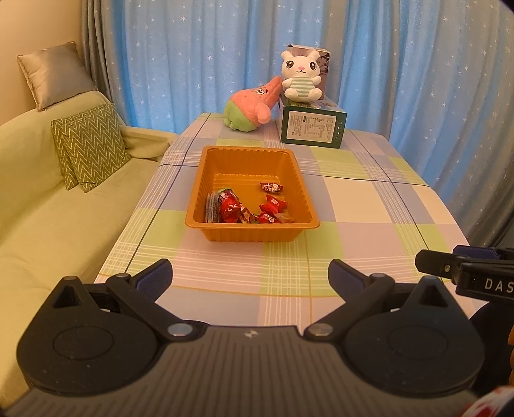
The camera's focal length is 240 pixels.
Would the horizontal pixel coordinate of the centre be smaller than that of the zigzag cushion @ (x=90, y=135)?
No.
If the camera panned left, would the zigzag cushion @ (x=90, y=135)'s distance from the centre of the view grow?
No.
